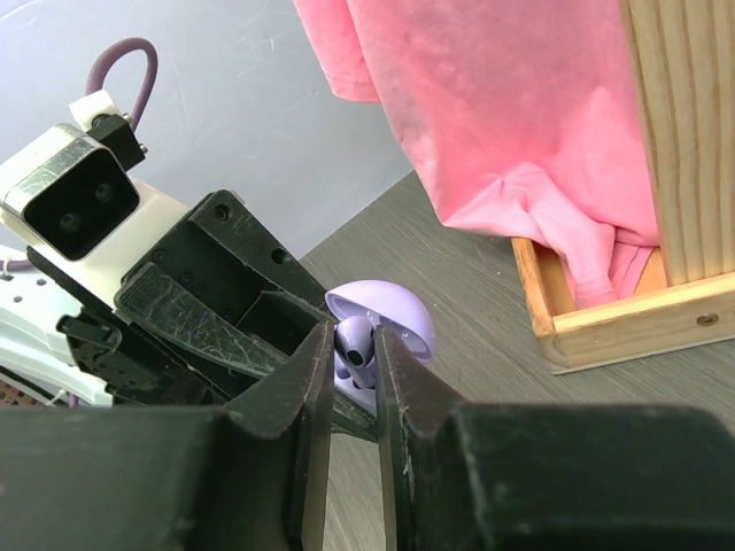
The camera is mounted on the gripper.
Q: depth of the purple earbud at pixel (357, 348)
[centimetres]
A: Around 14.1 cm.
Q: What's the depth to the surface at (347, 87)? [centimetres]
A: Close to 39.9 cm.
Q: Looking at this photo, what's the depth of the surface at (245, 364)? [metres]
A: It's 0.180 m away.
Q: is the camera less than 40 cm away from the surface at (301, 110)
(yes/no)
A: No.
